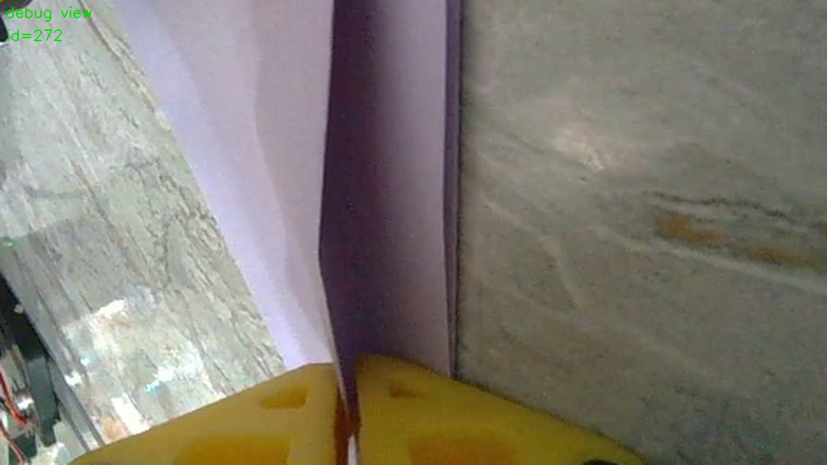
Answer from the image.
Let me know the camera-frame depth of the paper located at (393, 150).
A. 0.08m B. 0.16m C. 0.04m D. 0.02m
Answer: A.
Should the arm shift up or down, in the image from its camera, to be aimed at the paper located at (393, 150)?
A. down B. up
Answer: B.
